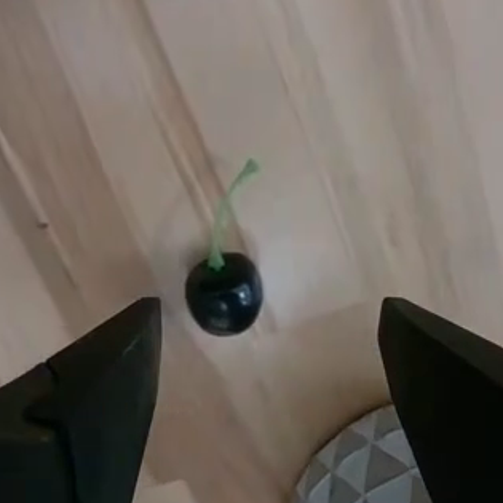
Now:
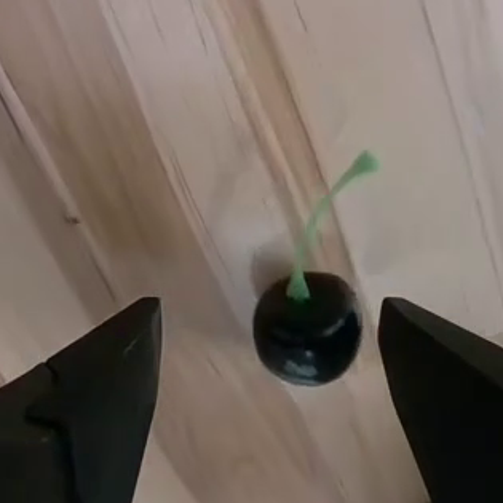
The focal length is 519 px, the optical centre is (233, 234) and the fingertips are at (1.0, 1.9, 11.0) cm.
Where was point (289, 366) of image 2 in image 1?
[210, 320]
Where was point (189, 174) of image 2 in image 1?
[126, 186]
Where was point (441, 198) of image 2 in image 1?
[304, 197]
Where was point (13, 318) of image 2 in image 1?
out of view
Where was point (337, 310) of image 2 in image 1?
[244, 278]
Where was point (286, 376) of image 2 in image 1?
[209, 328]
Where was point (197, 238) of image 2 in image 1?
[134, 235]
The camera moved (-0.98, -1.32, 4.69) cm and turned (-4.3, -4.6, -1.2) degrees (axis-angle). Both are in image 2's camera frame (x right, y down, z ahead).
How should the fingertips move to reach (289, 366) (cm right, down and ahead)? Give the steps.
Same point in image 1: (210, 320)
Lens distortion: small
Without the rotation = (210, 320) rotated by (4.3, 4.6, 1.2) degrees = (250, 280)
Parallax in y = 280 - 366 = -86 px
Pixels from centre = 280 - 234 = 46 px
Depth = (focal length · move down - pixels from centre · move ahead) / parallax = (519 · (-1.32) - 46 · 4.69) / (-86) = (-685.08 - 215.74) / (-86) = -900.82 / (-86) = 10.5 cm
Right of the camera = (x - centre x) · depth / focal length = (289 - 233) · 10.5 / 519 = 1.1 cm
Down from the camera = (y - centre y) · depth / focal length = (366 - 234) · 10.5 / 519 = 2.7 cm
Offset = (right, down, depth) - fingertips = (1.1, 2.7, 10.5) - (1.0, 1.9, 11.0) = (0.1, 0.8, -0.5) cm
Between the fingers? yes
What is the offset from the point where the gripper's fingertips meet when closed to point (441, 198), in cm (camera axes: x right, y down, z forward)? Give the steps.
Same point in image 1: (304, 197)
Lens distortion: small
Without the rotation = (304, 197) rotated by (4.3, 4.6, 1.2) degrees = (349, 159)
Parallax in x = 349 - 441 = -92 px
Pixels from centre = 349 - 233 = 116 px
Depth = (focal length · move right - pixels from centre · move ahead) / parallax = (519 · (-0.98) - 116 · 4.69) / (-92) = (-508.62 - 544.04) / (-92) = -1052.66 / (-92) = 11.4 cm
Right of the camera = (x - centre x) · depth / focal length = (441 - 233) · 11.4 / 519 = 4.6 cm
Down from the camera = (y - centre y) · depth / focal length = (198 - 234) · 11.4 / 519 = -0.8 cm
Offset = (right, down, depth) - fingertips = (4.6, -0.8, 11.4) - (1.0, 1.9, 11.0) = (3.6, -2.7, 0.4) cm
Between the fingers? no
